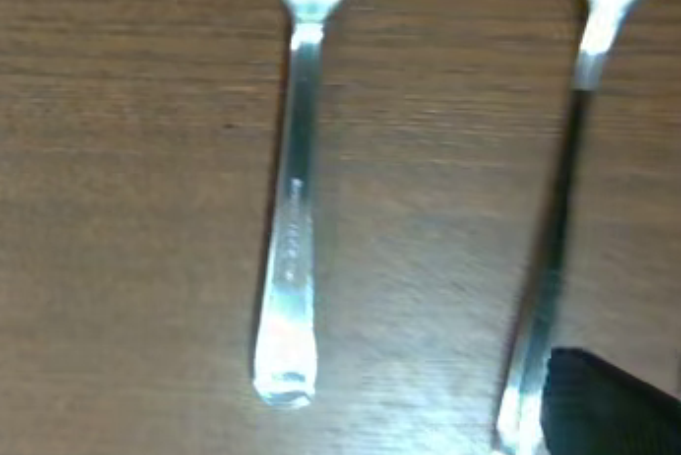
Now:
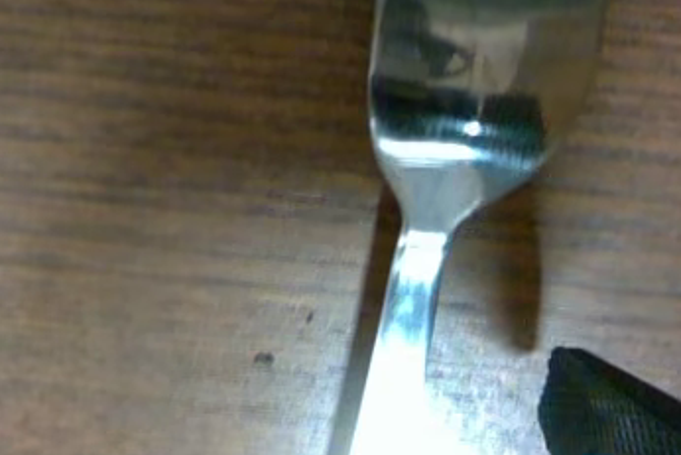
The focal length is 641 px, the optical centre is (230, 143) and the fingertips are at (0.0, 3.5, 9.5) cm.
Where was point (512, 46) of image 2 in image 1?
out of view
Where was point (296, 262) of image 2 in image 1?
[241, 65]
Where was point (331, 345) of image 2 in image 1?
[265, 116]
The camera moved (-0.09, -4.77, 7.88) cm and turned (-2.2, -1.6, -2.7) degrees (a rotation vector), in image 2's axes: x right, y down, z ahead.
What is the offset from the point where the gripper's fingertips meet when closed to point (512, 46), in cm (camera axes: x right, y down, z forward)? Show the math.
Match in image 1: out of view, so can't triangulate
Depth ≈ 8.1 cm
Right of the camera = (x - centre x) * depth / focal length = (512 - 230) * 8.1 / 641 = 3.6 cm
Down from the camera = (y - centre y) * depth / focal length = (46 - 143) * 8.1 / 641 = -1.2 cm
From the fingertips = (right, down, depth) - fingertips = (3.6, -1.2, 8.1) - (0.0, 3.5, 9.5) = (3.6, -4.7, -1.4) cm
Would closing now pinch that exact spot? no
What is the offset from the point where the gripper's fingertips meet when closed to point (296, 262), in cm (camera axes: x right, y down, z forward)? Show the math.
Match in image 1: (241, 65)
Lens distortion: small
Without the rotation = (241, 65) rotated by (2.2, 1.6, 2.7) degrees = (263, 41)
Shift in y = 41 - 262 = -221 px
Pixels from centre = 41 - 143 = -102 px
Depth = (focal length * move down - pixels from centre * move ahead) / shift = (641 * (-4.77) - (-102) * 7.88) / (-221) = (-3057.57 - (-803.76)) / (-221) = -2253.81 / (-221) = 10.2 cm
Right of the camera = (x - centre x) * depth / focal length = (296 - 230) * 10.2 / 641 = 1.1 cm
Down from the camera = (y - centre y) * depth / focal length = (262 - 143) * 10.2 / 641 = 1.9 cm
From the fingertips = (right, down, depth) - fingertips = (1.1, 1.9, 10.2) - (0.0, 3.5, 9.5) = (1.1, -1.6, 0.7) cm
Would closing now pinch that exact spot? maybe
